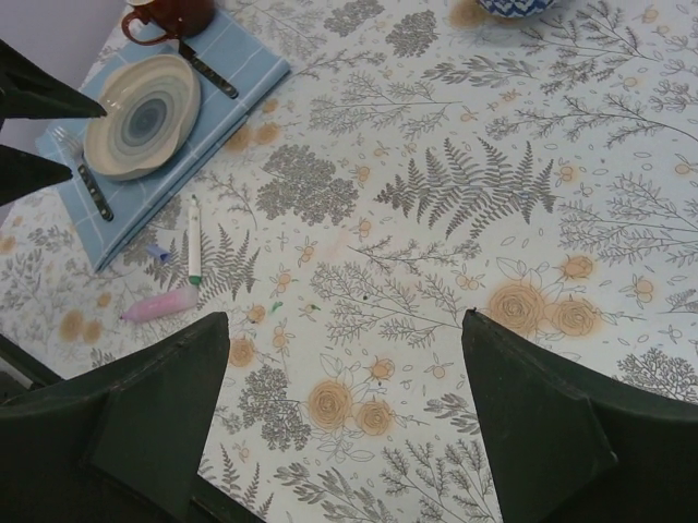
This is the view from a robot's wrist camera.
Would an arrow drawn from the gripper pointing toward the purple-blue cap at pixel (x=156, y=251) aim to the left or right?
Left.
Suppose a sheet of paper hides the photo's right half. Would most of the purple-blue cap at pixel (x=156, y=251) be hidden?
No.
